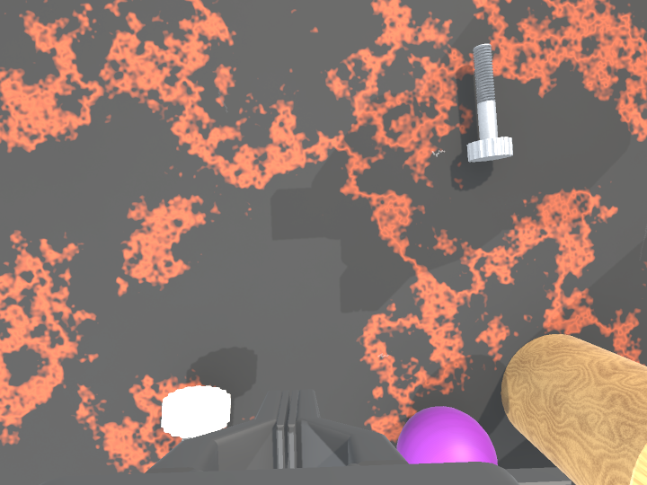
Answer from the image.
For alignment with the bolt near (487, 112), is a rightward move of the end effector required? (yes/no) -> Yes.
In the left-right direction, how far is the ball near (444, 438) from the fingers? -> 6.1 centimeters to the right.
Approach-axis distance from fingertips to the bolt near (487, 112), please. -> 3.9 centimeters ahead.
